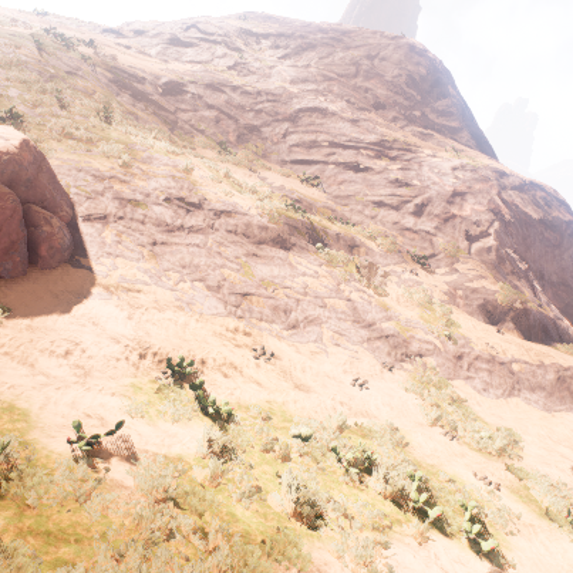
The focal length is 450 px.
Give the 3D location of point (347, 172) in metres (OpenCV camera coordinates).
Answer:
(3.22, -6.12, 24.34)

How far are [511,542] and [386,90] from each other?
1360 inches

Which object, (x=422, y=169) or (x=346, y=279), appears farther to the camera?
(x=422, y=169)

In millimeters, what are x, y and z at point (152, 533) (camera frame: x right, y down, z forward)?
(-1444, 2646, 4898)

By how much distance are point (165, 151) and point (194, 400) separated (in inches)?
436

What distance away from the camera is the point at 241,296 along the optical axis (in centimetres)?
1287

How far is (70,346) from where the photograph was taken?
8503 millimetres

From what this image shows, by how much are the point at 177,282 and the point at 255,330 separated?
2.46 meters

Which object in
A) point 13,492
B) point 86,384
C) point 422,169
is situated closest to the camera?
point 13,492

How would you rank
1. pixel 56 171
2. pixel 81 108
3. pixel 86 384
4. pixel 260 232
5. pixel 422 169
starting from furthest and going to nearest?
1. pixel 422 169
2. pixel 81 108
3. pixel 260 232
4. pixel 56 171
5. pixel 86 384

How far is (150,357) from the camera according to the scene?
9210mm

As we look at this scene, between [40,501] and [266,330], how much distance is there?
25.7 ft

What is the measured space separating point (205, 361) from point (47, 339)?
10.5 ft

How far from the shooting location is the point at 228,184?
17.7 metres

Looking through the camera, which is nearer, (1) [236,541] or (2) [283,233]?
(1) [236,541]

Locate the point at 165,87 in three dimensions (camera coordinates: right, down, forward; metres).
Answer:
(-6.92, -11.38, 25.26)

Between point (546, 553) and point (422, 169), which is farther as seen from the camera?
point (422, 169)

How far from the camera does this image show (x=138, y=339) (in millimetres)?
9595

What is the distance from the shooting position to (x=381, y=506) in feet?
24.5

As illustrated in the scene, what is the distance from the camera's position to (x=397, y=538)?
6818 millimetres

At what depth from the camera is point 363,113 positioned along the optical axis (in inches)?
1255

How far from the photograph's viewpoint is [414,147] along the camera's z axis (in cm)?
2866

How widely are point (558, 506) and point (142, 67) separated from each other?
2738 centimetres
